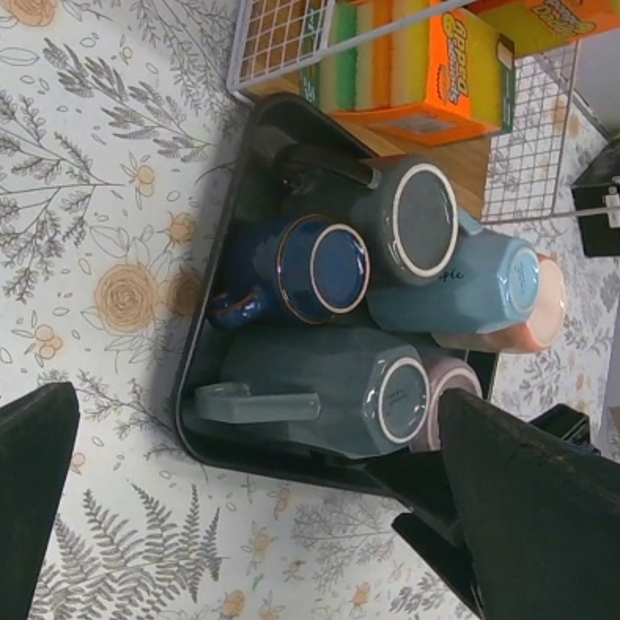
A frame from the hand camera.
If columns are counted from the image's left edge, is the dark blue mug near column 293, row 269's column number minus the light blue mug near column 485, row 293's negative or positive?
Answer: negative
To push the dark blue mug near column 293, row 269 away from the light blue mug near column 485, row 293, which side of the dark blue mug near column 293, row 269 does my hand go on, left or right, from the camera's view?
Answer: right
